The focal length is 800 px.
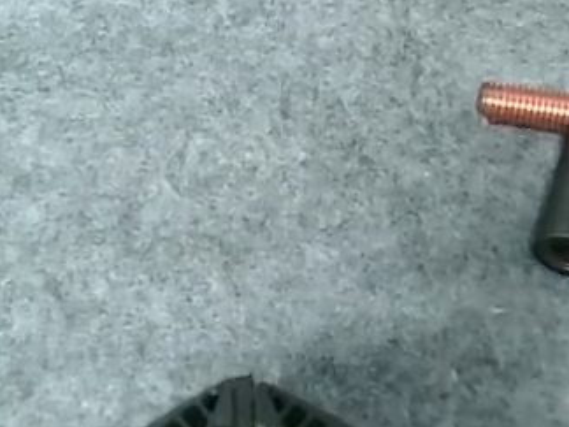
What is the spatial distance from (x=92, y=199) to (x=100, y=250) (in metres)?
0.011

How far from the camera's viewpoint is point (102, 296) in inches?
6.03

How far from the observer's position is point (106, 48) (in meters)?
0.175

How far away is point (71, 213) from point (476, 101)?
88 mm

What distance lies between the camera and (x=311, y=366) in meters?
0.149

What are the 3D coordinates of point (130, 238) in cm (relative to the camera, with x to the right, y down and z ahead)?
(-3.0, 0.5, 15.8)

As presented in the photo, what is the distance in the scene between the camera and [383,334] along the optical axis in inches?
5.99

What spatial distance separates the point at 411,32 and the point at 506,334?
7.0 centimetres

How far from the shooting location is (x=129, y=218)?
159mm

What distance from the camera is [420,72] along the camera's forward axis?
0.175m

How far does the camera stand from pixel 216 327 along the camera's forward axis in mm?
151

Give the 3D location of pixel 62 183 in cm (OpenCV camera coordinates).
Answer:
(-4.5, -0.6, 16.2)

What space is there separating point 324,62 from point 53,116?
5.9 cm

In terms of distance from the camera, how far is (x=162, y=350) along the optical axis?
0.149m

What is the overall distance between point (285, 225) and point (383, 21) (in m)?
0.054

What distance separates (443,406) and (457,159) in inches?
2.04

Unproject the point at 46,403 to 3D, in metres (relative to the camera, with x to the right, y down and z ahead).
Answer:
(-0.044, 0.035, 0.145)

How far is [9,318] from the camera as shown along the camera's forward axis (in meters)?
0.151
